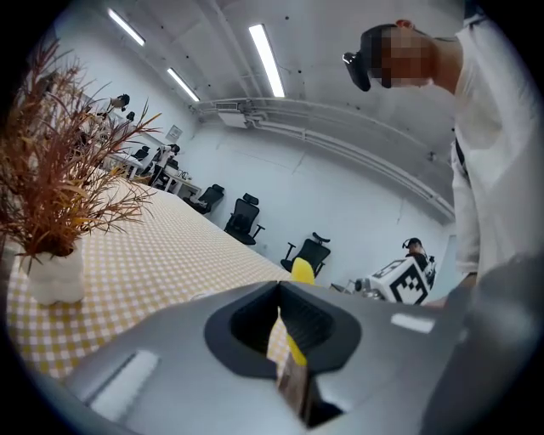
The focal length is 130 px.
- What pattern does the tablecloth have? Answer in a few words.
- Yellow and white checks
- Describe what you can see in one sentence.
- A gripper is over a table with a checked cloth and a reddish-brown plant in a white pot, while a person in white stands on the right and black office chairs line the far side of a white room.
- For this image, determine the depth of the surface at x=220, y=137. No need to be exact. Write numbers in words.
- three hundred forty-four centimetres
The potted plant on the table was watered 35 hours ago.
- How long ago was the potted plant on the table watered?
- It was watered 35 hours ago.
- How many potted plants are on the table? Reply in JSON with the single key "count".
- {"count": 1}
